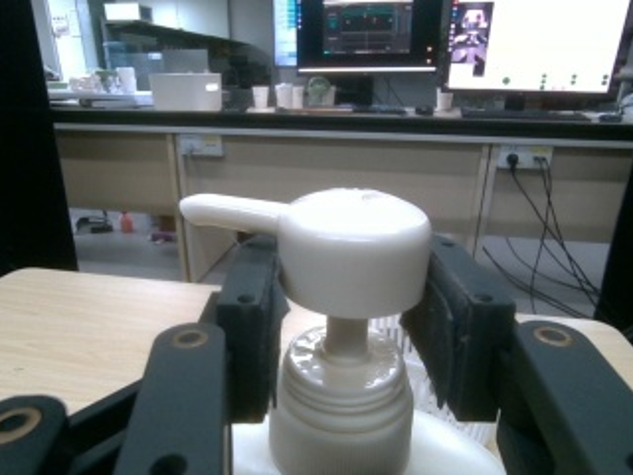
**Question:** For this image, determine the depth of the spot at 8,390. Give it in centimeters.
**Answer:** 39.1 cm, roughly.

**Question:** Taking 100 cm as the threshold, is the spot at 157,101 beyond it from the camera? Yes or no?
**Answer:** Yes

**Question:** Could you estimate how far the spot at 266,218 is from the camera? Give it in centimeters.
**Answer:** 8.5 cm or so.

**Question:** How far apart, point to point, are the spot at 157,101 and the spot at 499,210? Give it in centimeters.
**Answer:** I'd say 138.8 cm.

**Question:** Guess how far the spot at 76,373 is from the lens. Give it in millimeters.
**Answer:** That's 417 mm.

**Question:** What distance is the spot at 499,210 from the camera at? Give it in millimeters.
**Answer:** Depth: 1613 mm.

